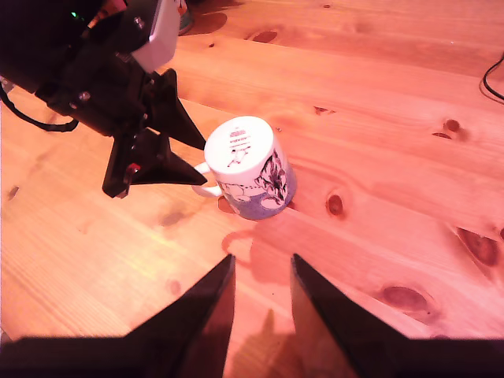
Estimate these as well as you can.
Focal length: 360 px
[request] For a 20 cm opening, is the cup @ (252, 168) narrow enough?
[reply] yes
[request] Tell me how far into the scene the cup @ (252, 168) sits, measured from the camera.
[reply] The depth is 32.8 cm.
